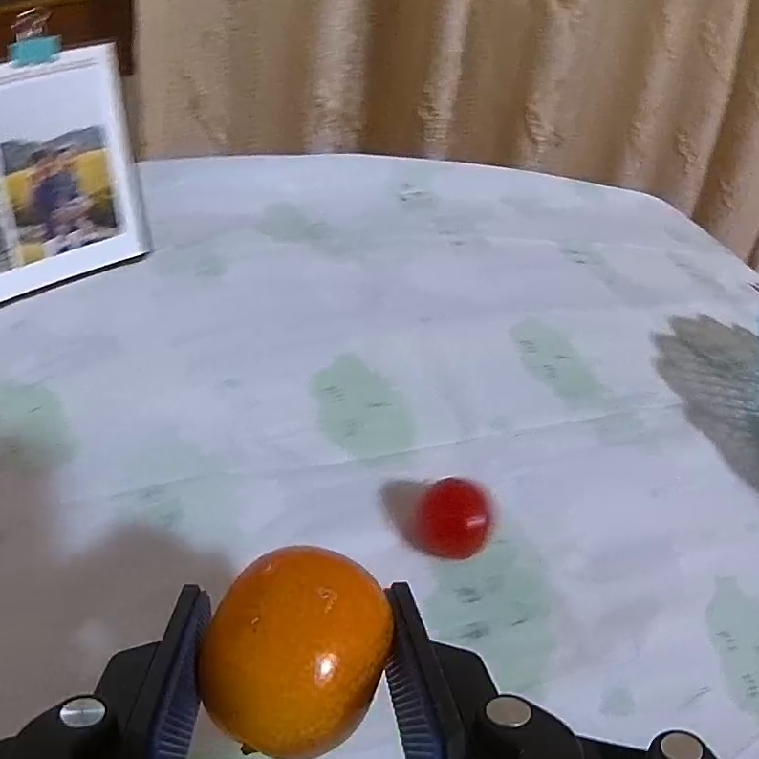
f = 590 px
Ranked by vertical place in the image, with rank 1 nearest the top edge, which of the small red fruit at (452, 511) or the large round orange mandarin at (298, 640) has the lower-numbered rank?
the small red fruit

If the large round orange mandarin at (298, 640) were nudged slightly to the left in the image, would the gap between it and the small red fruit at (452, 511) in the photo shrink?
no

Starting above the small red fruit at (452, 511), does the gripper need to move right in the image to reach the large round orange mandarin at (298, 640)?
no

